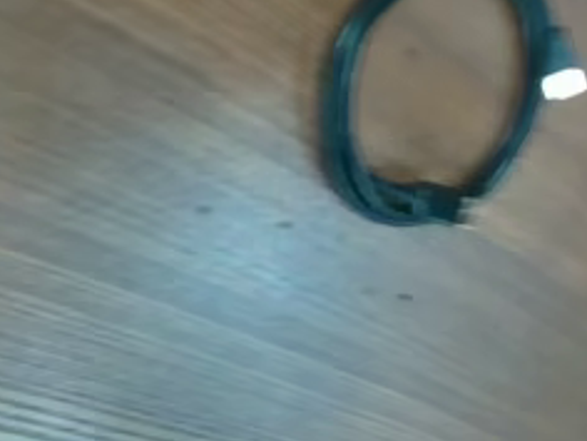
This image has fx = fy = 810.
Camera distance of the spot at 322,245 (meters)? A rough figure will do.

~0.33 m

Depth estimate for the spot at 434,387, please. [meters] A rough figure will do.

~0.40 m

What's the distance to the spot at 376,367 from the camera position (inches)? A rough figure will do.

~15 in

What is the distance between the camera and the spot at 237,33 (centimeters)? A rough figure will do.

~27 cm

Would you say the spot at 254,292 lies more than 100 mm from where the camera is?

yes

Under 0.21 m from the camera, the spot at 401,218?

no

